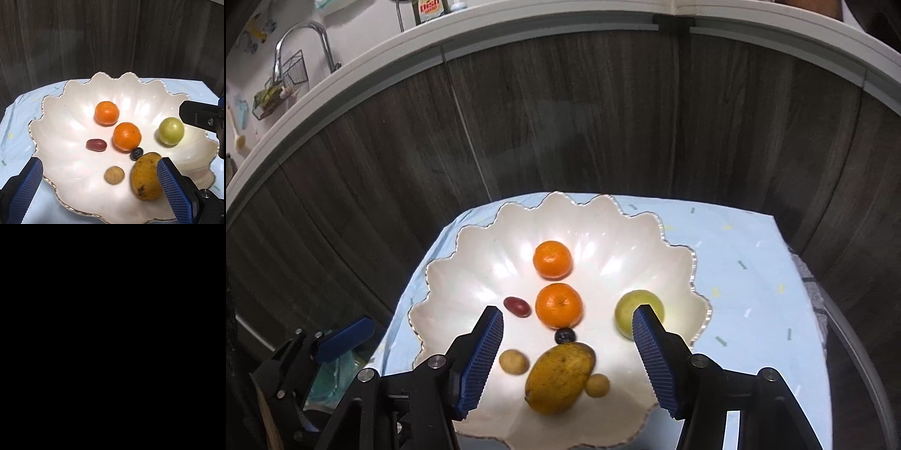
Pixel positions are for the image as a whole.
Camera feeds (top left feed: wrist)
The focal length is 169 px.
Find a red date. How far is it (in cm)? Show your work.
Pixel: (96, 145)
Edges: (85, 145), (107, 145)
Size in pixels = 107 - 85 = 22 px
Actual size: about 3.4 cm
Depth = focal length * actual size / size in pixels = 169 * 3.4 / 22 = 26.1 cm
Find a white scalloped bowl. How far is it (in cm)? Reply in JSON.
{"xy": [69, 130], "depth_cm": 28.8}
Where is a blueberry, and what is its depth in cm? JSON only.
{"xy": [136, 154], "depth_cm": 25.1}
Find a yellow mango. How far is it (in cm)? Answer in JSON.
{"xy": [144, 176], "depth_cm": 20.4}
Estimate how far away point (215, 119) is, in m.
0.092
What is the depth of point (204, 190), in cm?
7.2
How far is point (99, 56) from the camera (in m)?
0.552
